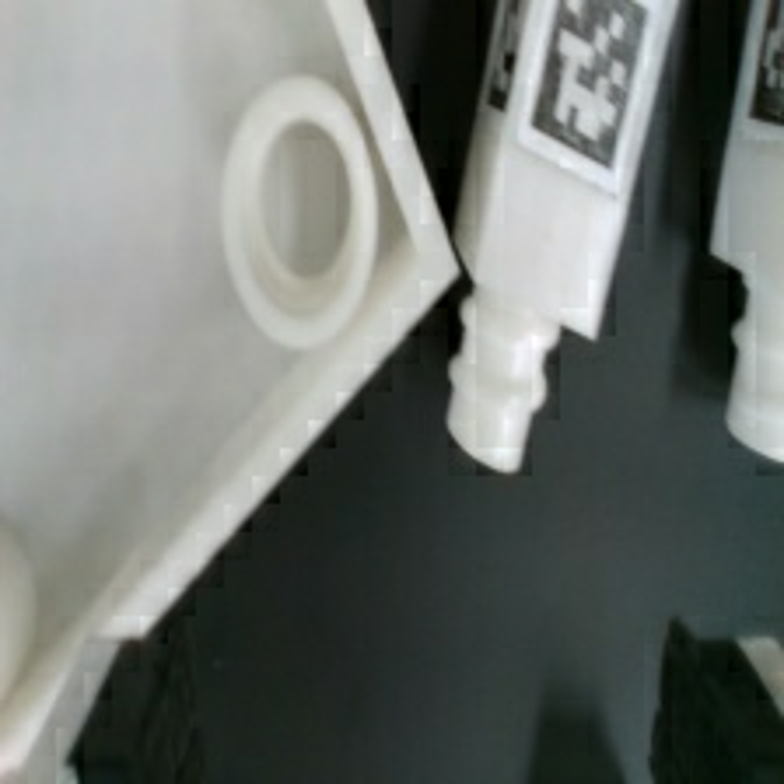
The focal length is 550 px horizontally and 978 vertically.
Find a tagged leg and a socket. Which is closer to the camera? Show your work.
Tagged leg: pixel (551, 211), depth ~ 11.8 cm
Socket: pixel (299, 211), depth ~ 14.4 cm
Depths: 11.8 < 14.4
Closer: tagged leg
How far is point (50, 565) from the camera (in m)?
0.158
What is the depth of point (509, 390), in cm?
12.9
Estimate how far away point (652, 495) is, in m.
0.169
